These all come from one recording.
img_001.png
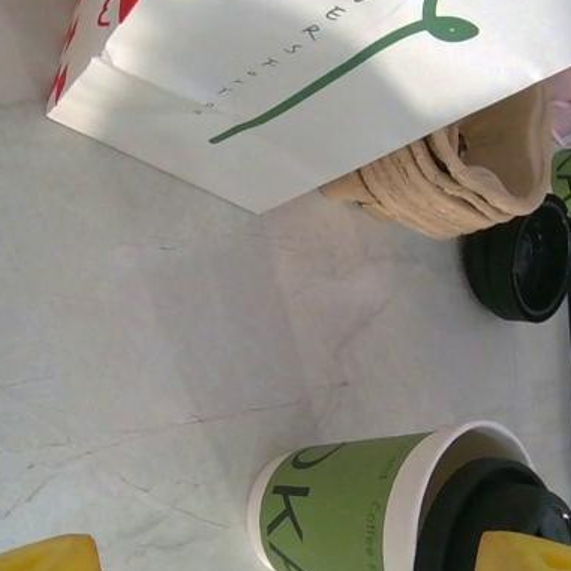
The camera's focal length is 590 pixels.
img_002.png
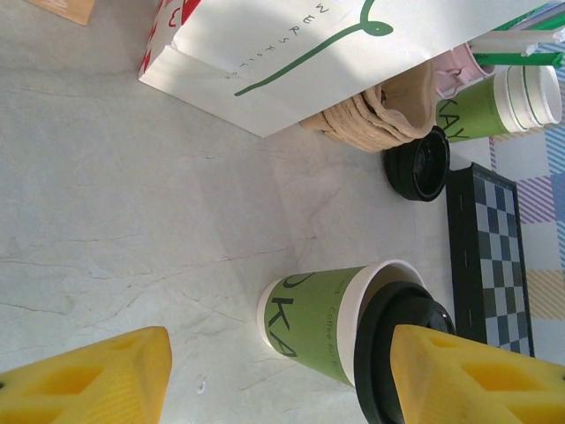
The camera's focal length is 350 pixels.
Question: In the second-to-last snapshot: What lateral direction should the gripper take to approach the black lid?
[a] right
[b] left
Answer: [a] right

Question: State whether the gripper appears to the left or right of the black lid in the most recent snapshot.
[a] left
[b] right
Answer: [a] left

